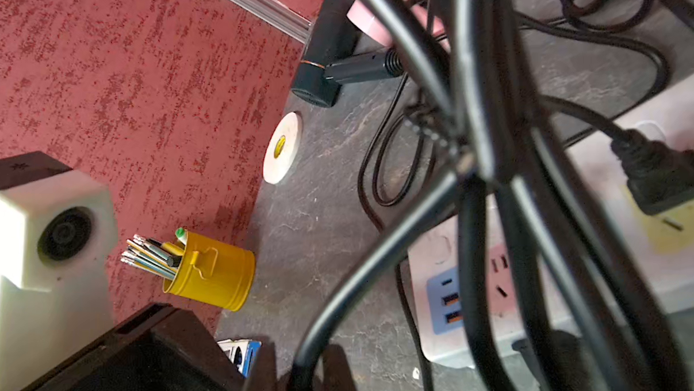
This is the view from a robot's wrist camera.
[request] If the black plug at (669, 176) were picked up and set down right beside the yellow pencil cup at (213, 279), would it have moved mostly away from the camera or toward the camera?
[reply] away from the camera
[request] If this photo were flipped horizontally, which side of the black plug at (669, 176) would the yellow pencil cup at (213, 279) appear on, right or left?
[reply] right
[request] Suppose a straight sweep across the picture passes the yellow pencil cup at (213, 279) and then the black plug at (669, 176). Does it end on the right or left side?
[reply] right
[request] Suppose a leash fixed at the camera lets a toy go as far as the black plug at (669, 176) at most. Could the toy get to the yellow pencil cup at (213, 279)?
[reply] no
